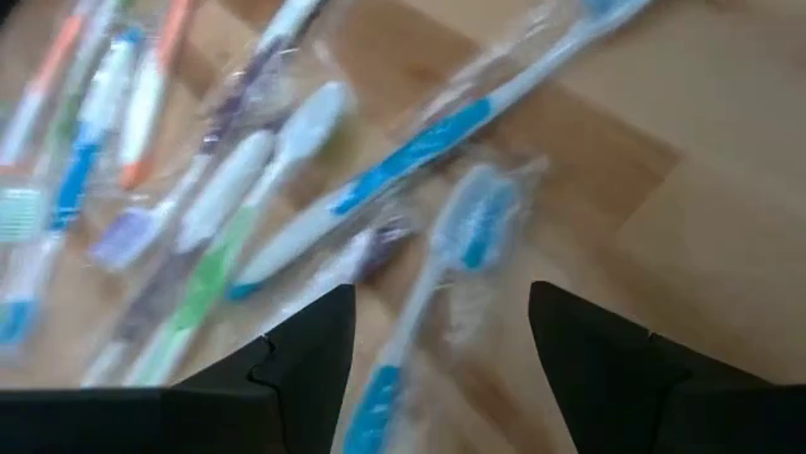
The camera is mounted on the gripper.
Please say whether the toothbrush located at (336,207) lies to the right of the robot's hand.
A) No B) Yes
A
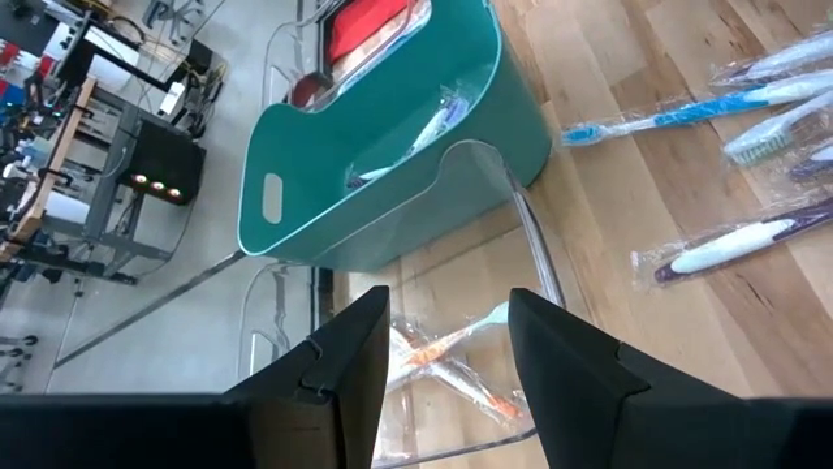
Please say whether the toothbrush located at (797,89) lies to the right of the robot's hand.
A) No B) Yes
B
